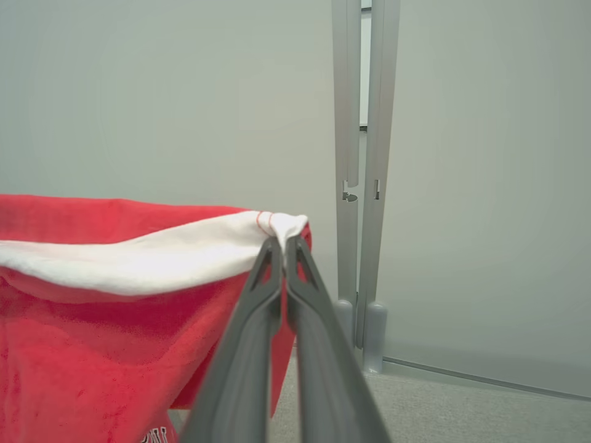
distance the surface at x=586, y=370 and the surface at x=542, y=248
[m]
0.298

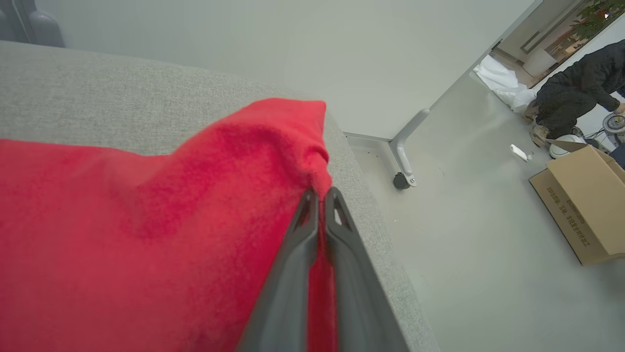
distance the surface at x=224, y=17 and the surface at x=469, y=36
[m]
0.593

